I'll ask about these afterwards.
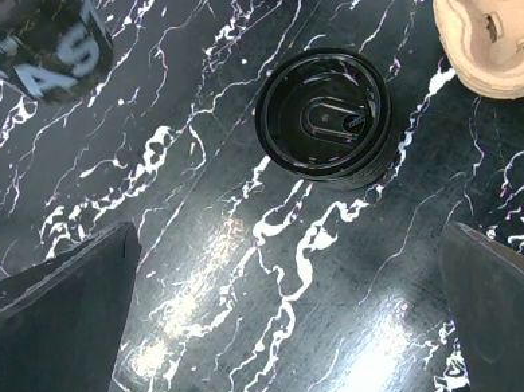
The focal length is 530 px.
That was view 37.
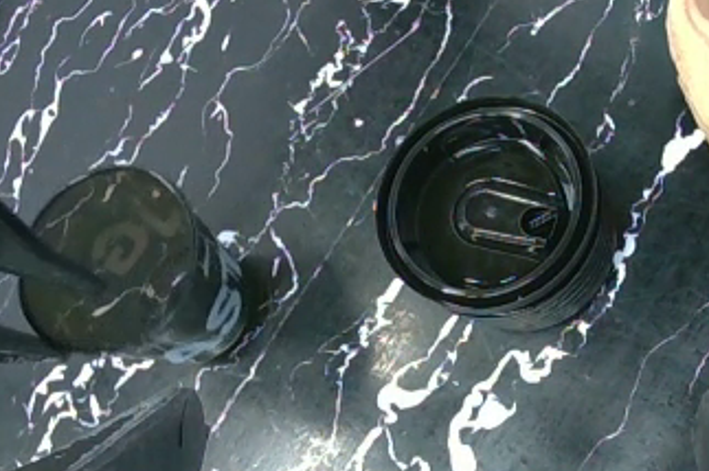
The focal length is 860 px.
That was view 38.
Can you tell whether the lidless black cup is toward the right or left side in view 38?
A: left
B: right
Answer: B
